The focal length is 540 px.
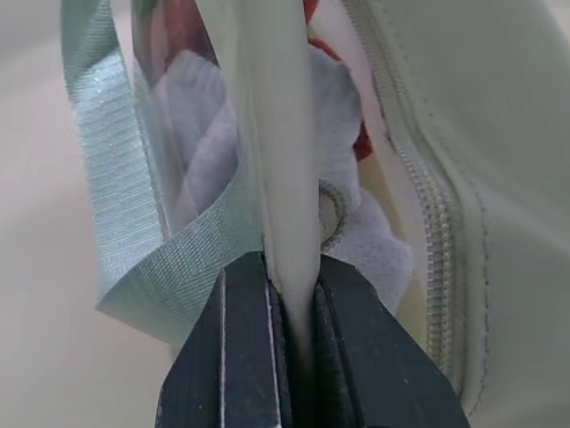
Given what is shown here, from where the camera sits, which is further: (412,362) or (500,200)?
(500,200)

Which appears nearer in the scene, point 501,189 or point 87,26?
point 501,189

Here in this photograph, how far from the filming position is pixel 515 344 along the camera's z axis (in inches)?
4.05

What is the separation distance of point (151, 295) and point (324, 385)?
56mm

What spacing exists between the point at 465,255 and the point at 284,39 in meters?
0.050

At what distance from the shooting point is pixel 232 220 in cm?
10.3

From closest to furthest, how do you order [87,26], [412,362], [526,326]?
[412,362]
[526,326]
[87,26]

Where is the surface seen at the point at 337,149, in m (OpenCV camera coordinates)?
(0.010, -0.013, 0.108)

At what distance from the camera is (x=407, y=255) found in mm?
102

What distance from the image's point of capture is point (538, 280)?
10.3 centimetres

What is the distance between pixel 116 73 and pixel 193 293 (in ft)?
0.339

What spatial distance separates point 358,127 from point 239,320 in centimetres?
5.6

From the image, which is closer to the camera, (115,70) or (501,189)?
(501,189)

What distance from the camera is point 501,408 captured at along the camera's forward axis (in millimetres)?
108

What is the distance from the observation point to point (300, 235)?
0.082m

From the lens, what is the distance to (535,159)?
11.1 centimetres

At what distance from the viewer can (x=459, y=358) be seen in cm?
10.0

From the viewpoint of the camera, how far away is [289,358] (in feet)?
0.253

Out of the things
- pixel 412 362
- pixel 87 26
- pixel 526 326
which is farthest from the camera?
pixel 87 26

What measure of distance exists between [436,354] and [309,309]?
0.113ft

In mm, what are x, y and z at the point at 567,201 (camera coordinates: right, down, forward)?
(54, -2, 109)

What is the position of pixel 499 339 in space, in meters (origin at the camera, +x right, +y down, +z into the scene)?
(0.039, 0.023, 0.102)
